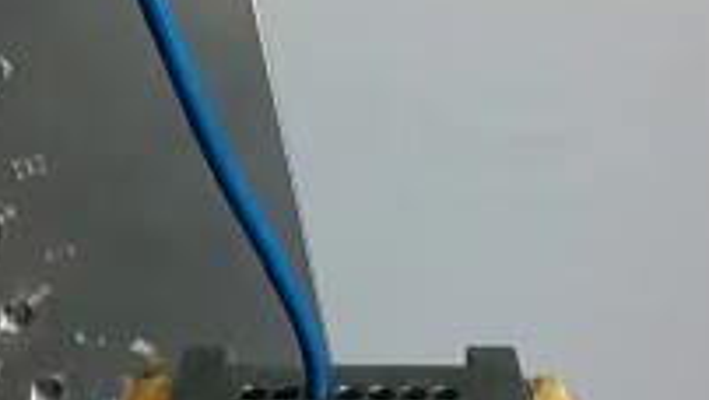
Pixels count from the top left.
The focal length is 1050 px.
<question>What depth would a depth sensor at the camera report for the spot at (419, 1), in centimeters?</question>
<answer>92.3cm</answer>
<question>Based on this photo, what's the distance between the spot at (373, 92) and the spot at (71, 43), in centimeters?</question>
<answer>75.4cm</answer>
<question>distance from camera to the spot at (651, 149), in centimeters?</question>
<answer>107.6cm</answer>
